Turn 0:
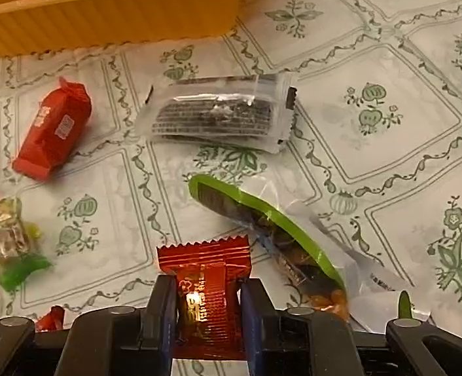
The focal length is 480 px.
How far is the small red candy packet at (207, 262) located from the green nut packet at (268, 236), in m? Around 0.061 m.
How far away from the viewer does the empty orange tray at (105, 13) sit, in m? Around 0.317 m.
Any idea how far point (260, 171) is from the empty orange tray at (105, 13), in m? Around 0.164 m.
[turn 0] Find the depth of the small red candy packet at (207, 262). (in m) Around 0.150 m.
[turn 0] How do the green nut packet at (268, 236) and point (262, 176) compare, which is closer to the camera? The green nut packet at (268, 236).
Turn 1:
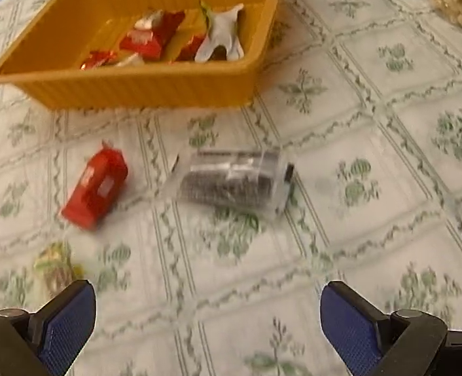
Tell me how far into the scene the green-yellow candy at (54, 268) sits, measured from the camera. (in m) Around 0.312 m.
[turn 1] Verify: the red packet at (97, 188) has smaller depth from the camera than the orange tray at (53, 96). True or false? True.
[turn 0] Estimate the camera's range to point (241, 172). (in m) Around 0.258 m.
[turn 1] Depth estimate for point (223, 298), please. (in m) Around 0.294 m.
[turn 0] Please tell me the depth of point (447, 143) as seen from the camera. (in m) Around 0.236 m.
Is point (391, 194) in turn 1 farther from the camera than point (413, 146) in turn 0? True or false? True.
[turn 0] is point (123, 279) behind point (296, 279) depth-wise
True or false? True.
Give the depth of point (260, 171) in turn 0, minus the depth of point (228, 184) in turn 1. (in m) -0.069 m.
